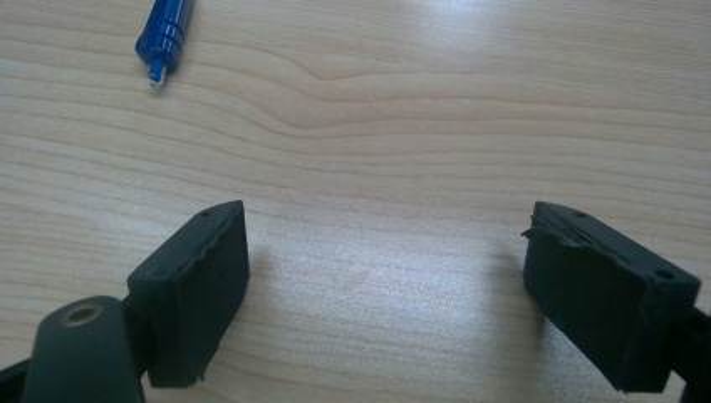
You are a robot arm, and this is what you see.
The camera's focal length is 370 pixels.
checking depth order, the spot at (488,103) or the spot at (290,249) nearer the camera? The spot at (290,249).
Depth estimate for the spot at (502,363), please. Answer in inches. 3.6 inches.
Is the distance from the camera to the spot at (535,145) smaller than the distance from the camera to the spot at (133,52)? (yes/no) Yes.
Distance from the spot at (488,103) to the spot at (290,249), in inches? 3.5 inches.
dist the spot at (535,145) to the spot at (638,204), in inches? 1.4 inches.
Camera-to-spot at (200,108) range, in inches? 5.2 inches.
Please tell me the depth of the spot at (638,204) as seen from the camera. Answer in inches. 4.5 inches.
How far apart, point to point, are the spot at (502,363) and the spot at (200,108), in inches? 5.0 inches.
